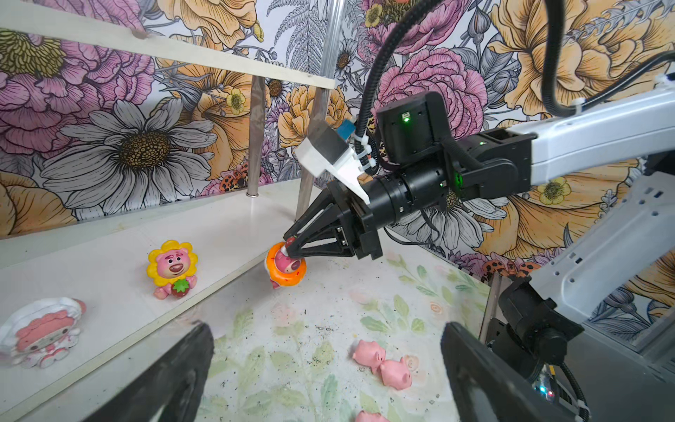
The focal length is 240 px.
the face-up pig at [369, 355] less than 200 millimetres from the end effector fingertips No.
